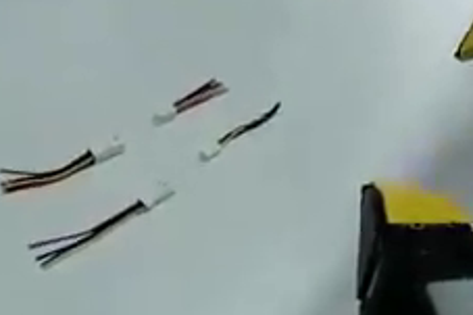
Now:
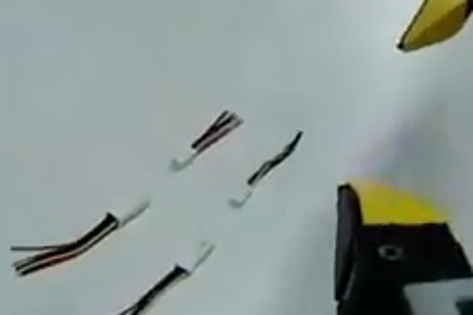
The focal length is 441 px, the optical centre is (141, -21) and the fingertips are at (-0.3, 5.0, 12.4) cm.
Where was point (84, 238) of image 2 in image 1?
[63, 168]
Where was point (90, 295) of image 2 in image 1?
[58, 216]
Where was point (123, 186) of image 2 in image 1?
[104, 129]
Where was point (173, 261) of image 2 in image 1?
[136, 196]
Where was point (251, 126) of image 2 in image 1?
[234, 95]
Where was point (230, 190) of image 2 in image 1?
[201, 146]
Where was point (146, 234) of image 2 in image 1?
[117, 171]
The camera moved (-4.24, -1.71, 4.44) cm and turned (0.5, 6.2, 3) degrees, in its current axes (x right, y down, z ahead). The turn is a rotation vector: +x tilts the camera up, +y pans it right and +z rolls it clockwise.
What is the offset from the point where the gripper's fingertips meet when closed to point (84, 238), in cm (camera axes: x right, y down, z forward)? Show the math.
Match in image 1: (63, 168)
Lens distortion: significant, but it mostly cancels in the depth
Without the rotation = (63, 168) rotated by (-0.5, -6.2, -3) degrees = (23, 182)
Parallax in x = 23 - 84 = -61 px
Pixels from centre = 23 - 141 = -118 px
Depth = (focal length * move right - pixels from centre * move ahead) / parallax = (441 * (-4.24) - (-118) * 4.44) / (-61) = (-1869.84 - (-523.92)) / (-61) = -1345.92 / (-61) = 22.1 cm
Right of the camera: about -3.3 cm
Down from the camera: about 14.9 cm
Offset = (right, down, depth) - fingertips = (-3.3, 14.9, 22.1) - (-0.3, 5.0, 12.4) = (-3.0, 9.9, 9.7) cm
Between the fingers? no
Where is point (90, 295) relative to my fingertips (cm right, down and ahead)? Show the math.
Match in image 1: (58, 216)
Lens distortion: significant, but it mostly cancels in the depth
Without the rotation = (58, 216) rotated by (-0.5, -6.2, -3) degrees = (20, 233)
Parallax in x = 20 - 90 = -70 px
Pixels from centre = 20 - 141 = -121 px
Depth = (focal length * move right - pixels from centre * move ahead) / parallax = (441 * (-4.24) - (-121) * 4.44) / (-70) = (-1869.84 - (-537.24)) / (-70) = -1332.6 / (-70) = 19.0 cm
Right of the camera: about -2.7 cm
Down from the camera: about 16.8 cm
Offset = (right, down, depth) - fingertips = (-2.7, 16.8, 19.0) - (-0.3, 5.0, 12.4) = (-2.4, 11.8, 6.6) cm
Between the fingers? no
